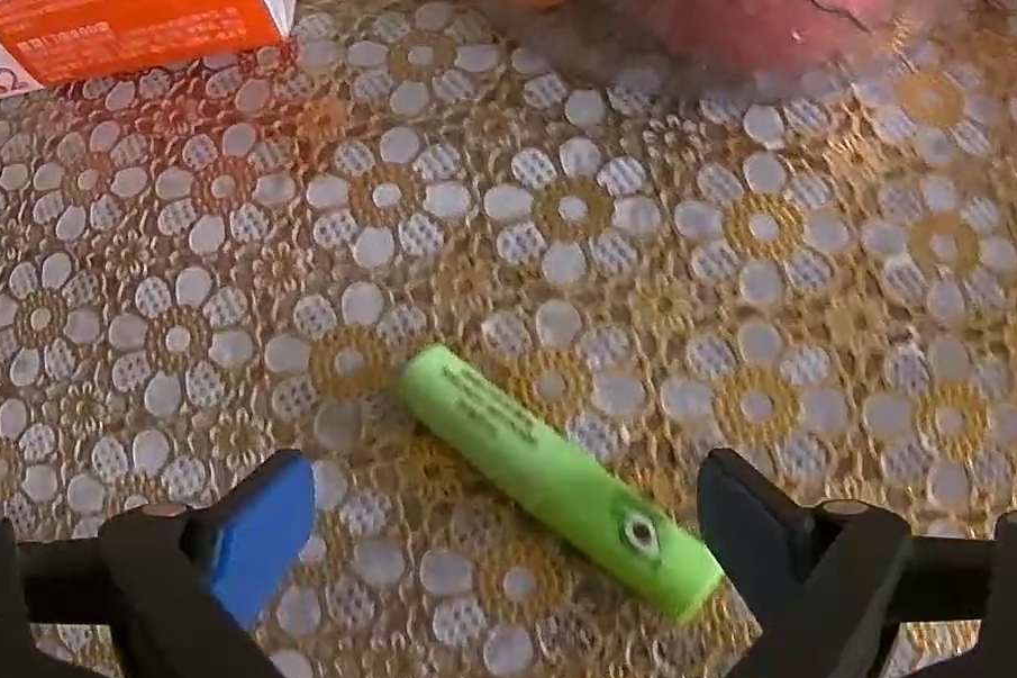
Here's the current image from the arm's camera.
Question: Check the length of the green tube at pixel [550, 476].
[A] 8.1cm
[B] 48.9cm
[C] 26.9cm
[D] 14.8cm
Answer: A

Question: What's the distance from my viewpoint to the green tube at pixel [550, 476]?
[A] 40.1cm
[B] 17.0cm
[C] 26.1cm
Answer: B

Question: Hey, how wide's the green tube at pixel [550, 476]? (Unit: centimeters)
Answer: 1.7cm

